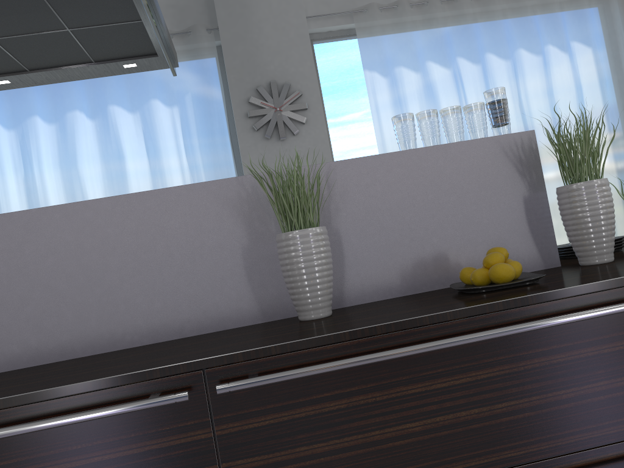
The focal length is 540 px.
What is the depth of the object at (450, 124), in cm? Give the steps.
Endpoints: (449, 106), (455, 141)
Physical span ≈ 11.8 cm
Span in the image = √((455 − 449)² + (141 − 106)²) = 36 px
Distance from the camera = focal length × physical span ÷ span in the image = 540 × 11.8 ÷ 36 = 177.0 cm
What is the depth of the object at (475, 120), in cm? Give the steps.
Endpoints: (473, 102), (479, 138)
Physical span ≈ 11.8 cm
Span in the image = √((479 − 473)² + (138 − 102)²) = 36 px
Distance from the camera = focal length × physical span ÷ span in the image = 540 × 11.8 ÷ 36 = 177.0 cm
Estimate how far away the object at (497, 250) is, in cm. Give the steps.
Endpoints: (487, 250), (508, 257)
Physical span ≈ 6.1 cm
Span in the image = √((508 − 487)² + (257 − 250)²) = 22 px
Distance from the camera = focal length × physical span ÷ span in the image = 540 × 6.1 ÷ 22 = 149.7 cm
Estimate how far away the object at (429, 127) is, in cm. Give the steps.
Endpoints: (426, 109), (432, 145)
Physical span ≈ 11.8 cm
Span in the image = √((432 − 426)² + (145 − 109)²) = 36 px
Distance from the camera = focal length × physical span ÷ span in the image = 540 × 11.8 ÷ 36 = 177.0 cm
